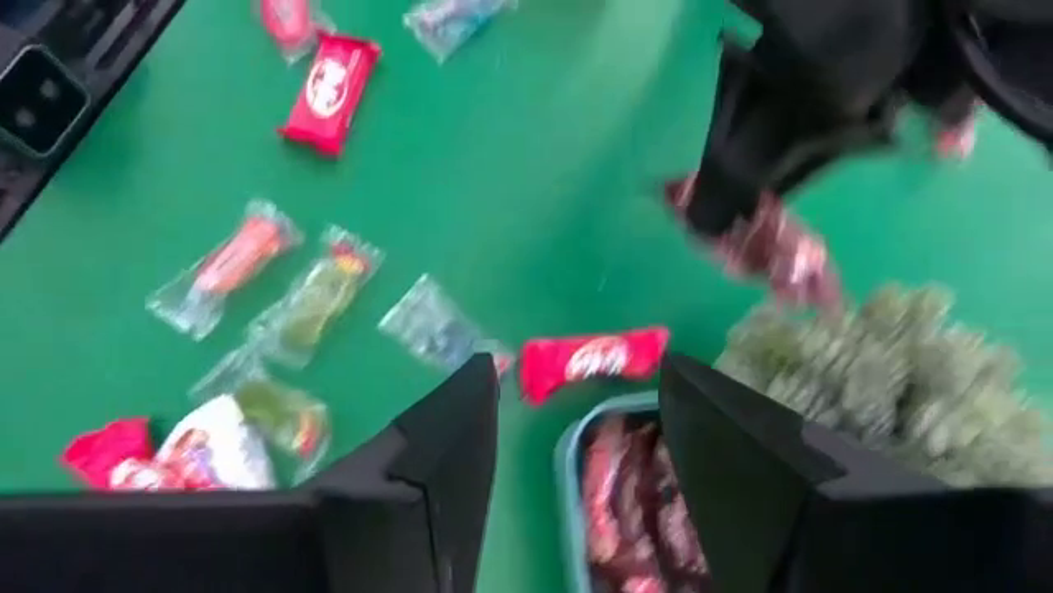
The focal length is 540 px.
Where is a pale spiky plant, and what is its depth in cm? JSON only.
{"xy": [882, 371], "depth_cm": 21.5}
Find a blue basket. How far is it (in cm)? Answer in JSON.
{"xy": [642, 402], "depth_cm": 26.3}
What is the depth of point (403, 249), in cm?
30.6
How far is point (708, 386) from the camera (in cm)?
8.6
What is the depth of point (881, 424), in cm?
21.0
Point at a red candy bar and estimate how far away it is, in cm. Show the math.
Position in the image: (316, 126)
Opposite edges: (306, 80), (358, 102)
Apparent size = sqrt((358 - 306)^2 + (102 - 80)^2) = 56 px
Physical size ≈ 3.1 cm
Depth = focal length * physical size / apparent size = 540 * 3.1 / 56 = 29.9 cm
